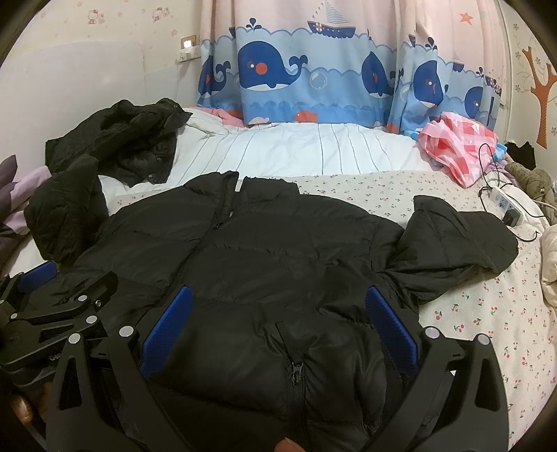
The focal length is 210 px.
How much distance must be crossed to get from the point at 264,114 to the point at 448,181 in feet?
2.32

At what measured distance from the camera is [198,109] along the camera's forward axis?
74.3 centimetres

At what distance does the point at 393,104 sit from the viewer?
665 millimetres

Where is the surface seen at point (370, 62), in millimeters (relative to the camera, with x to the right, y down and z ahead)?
(390, -686, 639)

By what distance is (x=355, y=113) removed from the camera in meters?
0.77

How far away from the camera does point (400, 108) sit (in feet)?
2.12

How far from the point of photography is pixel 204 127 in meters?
0.70

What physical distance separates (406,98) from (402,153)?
1.058 ft

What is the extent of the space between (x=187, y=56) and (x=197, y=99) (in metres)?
0.28

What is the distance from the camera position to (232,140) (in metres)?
0.63

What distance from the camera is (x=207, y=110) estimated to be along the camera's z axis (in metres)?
0.79

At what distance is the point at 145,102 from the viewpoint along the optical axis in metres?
0.90

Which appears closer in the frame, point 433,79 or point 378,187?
point 378,187

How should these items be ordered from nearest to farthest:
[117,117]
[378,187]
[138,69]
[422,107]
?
[378,187]
[117,117]
[422,107]
[138,69]

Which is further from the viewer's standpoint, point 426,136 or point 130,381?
point 426,136

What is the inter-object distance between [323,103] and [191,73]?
678mm

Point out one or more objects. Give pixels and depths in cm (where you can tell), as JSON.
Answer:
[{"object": "whale curtain", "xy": [313, 70], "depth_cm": 68.4}, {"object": "pink checked bag", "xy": [456, 150]}, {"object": "pocket zip", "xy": [296, 369]}, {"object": "power strip", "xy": [508, 205]}]

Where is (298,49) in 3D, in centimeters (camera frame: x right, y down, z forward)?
(8.6, -70.9, 64.2)
